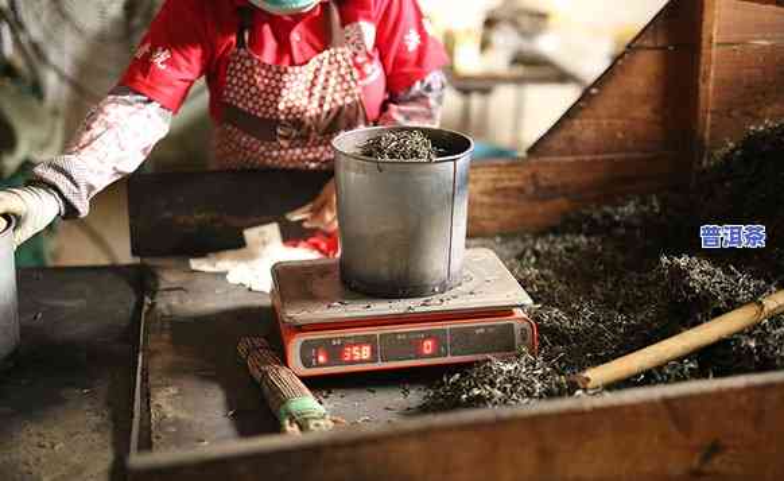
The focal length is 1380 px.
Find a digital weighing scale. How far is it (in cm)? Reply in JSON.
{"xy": [396, 322], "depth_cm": 174.0}
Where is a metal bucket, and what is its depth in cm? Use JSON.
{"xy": [402, 216], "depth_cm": 172.8}
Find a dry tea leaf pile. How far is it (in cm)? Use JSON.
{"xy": [400, 147], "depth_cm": 177.0}
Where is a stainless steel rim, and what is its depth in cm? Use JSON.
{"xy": [404, 128], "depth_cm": 185.0}
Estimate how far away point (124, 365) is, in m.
1.862
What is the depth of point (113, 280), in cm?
213.5
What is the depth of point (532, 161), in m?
2.263
